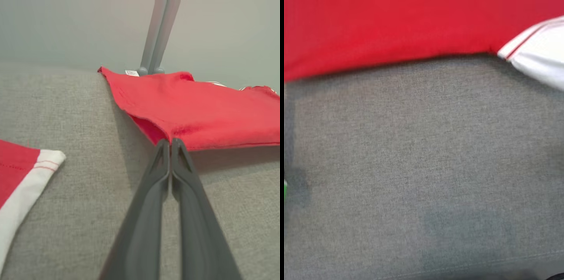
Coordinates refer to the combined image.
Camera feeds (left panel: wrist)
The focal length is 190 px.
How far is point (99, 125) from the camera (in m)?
0.195
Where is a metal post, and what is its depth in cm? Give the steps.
Pixel: (158, 35)
Edges: (147, 34), (168, 39)
Size in the image = sqrt((168 - 147)^2 + (39 - 34)^2) = 22 px
True size ≈ 6.6 cm
Distance = focal length * true size / size in the image = 190 * 6.6 / 22 = 57.0 cm
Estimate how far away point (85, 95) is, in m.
0.228
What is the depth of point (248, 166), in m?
0.217
